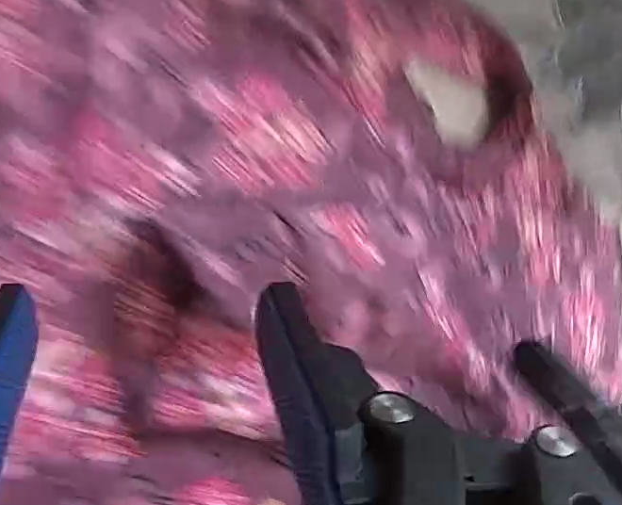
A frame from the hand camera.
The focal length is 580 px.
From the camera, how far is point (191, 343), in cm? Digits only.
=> 18.0
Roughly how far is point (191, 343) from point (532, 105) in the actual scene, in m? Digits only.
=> 0.220
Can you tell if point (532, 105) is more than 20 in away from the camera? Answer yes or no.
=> no
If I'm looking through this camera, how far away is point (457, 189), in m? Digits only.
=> 0.270
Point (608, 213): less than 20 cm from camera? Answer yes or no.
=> no
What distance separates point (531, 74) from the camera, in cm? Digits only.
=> 28.2
